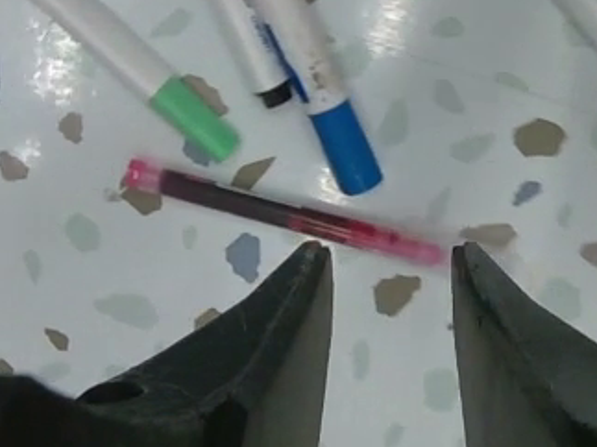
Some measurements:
Operator: For the next grasp on the pink pen near [285, 217], shift left or shift right?
Robot: Left
Operator: if the hand moves 5 inches straight ahead, does it still fall short of the pink pen near [285, 217]
Robot: No
